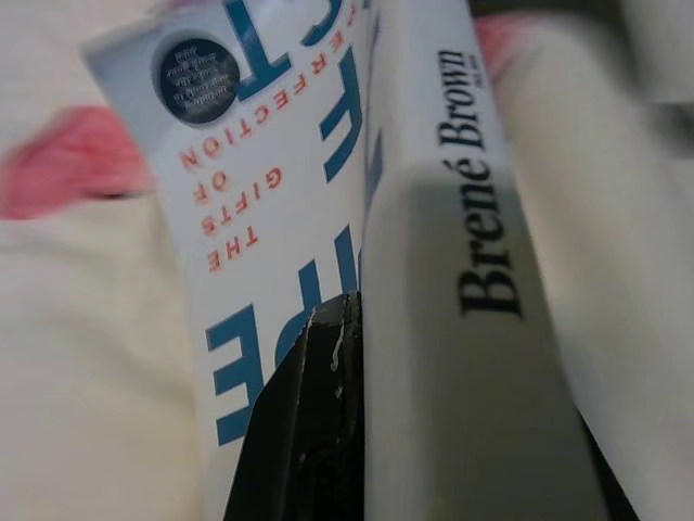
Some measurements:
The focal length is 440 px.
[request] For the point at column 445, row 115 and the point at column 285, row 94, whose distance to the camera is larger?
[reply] It would be the point at column 285, row 94.
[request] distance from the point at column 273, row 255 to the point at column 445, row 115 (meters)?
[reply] About 0.075 m, straight-line.
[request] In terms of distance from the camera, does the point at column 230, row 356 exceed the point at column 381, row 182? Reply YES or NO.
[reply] YES
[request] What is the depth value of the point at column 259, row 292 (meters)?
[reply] The camera is 0.129 m from the point at column 259, row 292.
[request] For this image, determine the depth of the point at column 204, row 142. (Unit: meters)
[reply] Its depth is about 0.142 m.
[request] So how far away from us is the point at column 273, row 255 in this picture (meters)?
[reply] The depth is 0.132 m.
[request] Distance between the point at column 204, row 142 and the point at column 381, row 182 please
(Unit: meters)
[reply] Estimated: 0.091 m.
